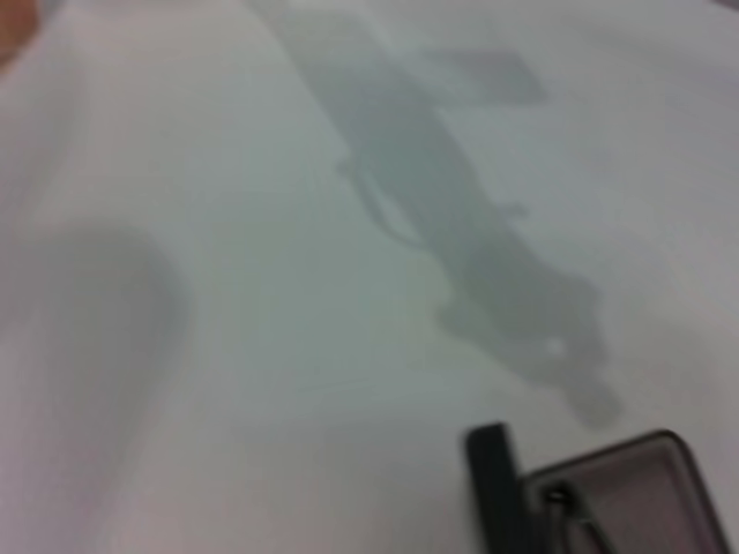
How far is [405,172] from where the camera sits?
1.301 feet

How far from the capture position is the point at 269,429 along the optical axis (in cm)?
29.8

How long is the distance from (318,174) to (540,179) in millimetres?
136

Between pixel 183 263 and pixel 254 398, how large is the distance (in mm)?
76

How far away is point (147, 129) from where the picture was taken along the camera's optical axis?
36.9 centimetres

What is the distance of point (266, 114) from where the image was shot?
1.286ft

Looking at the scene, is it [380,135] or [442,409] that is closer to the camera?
[442,409]

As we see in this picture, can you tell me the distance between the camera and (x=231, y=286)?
1.076 ft

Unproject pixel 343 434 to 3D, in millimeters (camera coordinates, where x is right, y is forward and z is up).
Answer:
(-15, 304, -68)

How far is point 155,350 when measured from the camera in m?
0.311

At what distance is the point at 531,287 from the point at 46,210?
246mm

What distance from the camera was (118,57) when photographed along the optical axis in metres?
0.392

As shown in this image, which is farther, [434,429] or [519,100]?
[519,100]

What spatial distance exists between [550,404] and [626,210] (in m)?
0.147

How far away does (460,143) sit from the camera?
42.1cm

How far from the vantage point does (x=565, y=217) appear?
0.408 m

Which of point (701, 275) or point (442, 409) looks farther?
point (701, 275)

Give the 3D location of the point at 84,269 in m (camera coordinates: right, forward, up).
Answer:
(-0.135, 0.325, 0.004)

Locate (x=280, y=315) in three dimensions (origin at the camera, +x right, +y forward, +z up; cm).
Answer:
(-4.5, 32.6, -1.7)

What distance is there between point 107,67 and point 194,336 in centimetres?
17.2

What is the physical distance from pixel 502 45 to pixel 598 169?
113 mm
